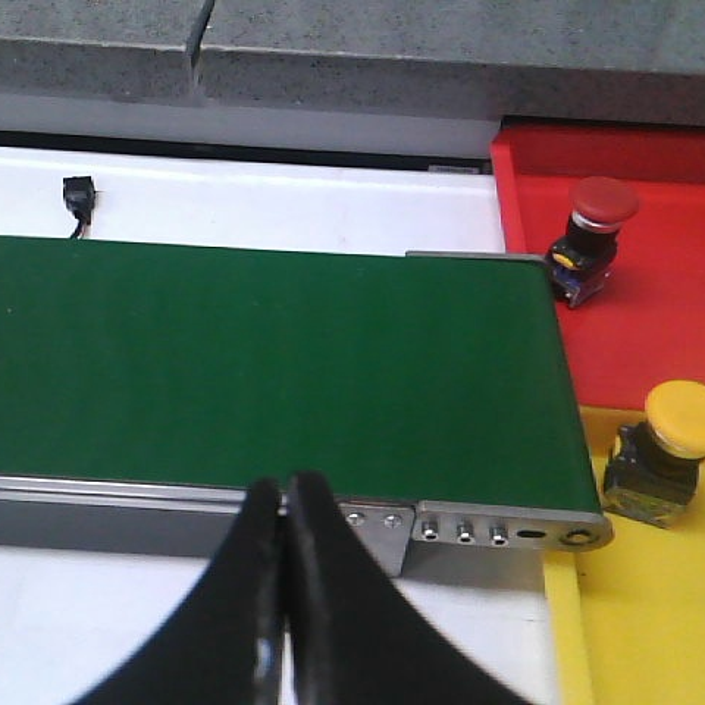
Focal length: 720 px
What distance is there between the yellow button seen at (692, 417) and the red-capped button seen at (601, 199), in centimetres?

The straight-line distance between the yellow button seen at (692, 417) and the red-capped button seen at (601, 199) is 14.9 centimetres.

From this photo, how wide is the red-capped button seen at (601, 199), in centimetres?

Edge to edge, the red-capped button seen at (601, 199) spans 3.6 centimetres.

